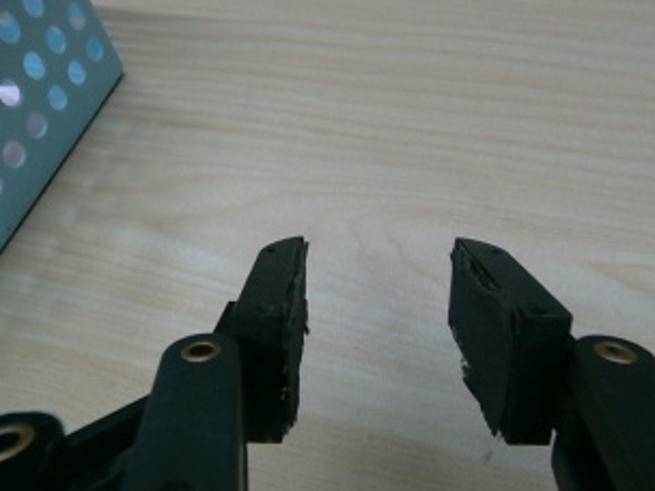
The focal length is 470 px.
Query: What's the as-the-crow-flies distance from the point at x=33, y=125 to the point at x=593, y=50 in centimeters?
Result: 23.8 cm
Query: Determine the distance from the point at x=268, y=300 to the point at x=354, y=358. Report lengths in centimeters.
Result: 7.9 cm
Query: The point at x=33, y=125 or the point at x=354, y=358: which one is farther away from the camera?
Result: the point at x=33, y=125
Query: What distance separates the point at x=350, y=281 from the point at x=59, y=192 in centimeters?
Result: 12.6 cm
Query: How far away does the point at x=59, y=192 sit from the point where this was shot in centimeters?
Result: 19.3 cm
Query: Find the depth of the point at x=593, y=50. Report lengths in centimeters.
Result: 20.8 cm
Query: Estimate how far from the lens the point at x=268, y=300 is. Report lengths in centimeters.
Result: 7.7 cm
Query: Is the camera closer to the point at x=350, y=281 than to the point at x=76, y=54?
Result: yes
